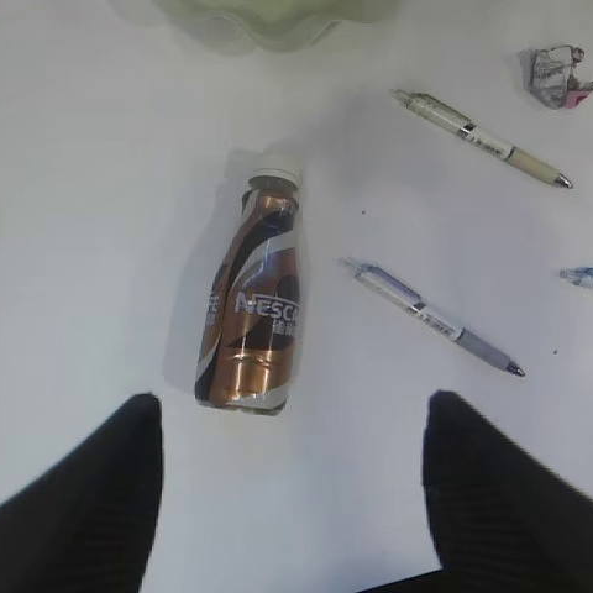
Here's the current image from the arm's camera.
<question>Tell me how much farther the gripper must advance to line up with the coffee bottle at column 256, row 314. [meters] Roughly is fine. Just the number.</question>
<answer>0.22</answer>
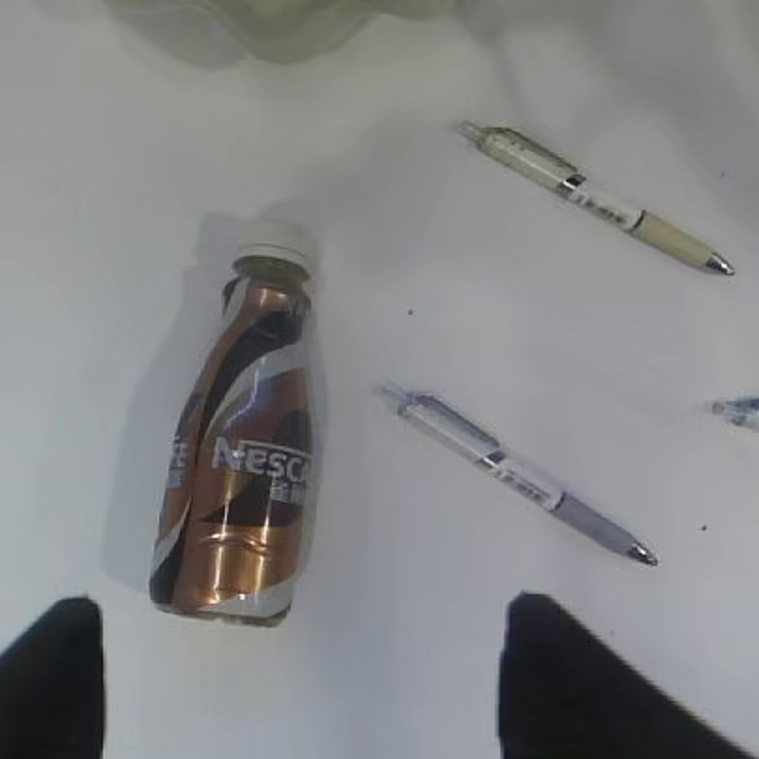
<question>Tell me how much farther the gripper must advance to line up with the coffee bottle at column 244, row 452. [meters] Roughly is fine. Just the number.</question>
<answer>0.22</answer>
